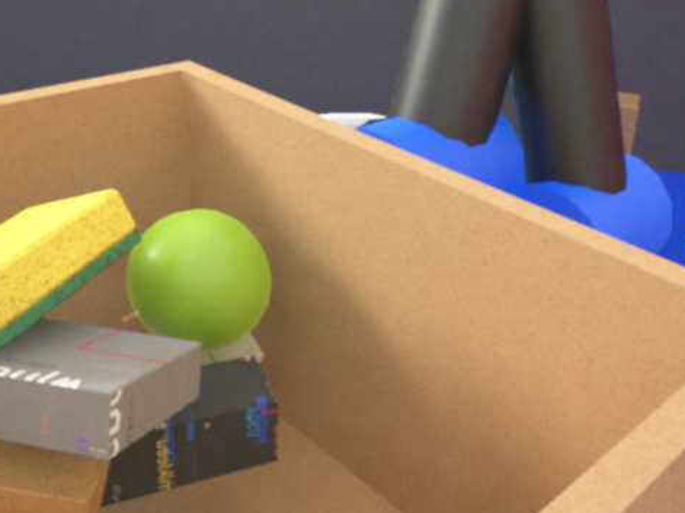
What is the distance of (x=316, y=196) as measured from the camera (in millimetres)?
455

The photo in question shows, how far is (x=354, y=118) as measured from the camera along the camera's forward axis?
2.150 ft

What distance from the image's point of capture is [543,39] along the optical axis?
510mm

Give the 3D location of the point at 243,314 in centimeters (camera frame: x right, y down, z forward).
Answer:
(-5.2, 3.1, 45.0)

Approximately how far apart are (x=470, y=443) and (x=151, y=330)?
0.591ft

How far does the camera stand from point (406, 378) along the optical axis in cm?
44.6

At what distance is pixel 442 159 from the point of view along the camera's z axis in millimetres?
492

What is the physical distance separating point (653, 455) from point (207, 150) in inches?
14.64

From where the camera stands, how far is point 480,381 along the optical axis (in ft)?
1.31

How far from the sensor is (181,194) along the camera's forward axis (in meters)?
0.56

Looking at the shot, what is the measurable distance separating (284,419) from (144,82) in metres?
0.24

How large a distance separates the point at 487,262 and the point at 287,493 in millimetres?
217

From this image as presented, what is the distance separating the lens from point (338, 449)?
1.717 feet

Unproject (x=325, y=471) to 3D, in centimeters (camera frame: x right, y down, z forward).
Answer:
(-1.0, 13.3, 52.1)
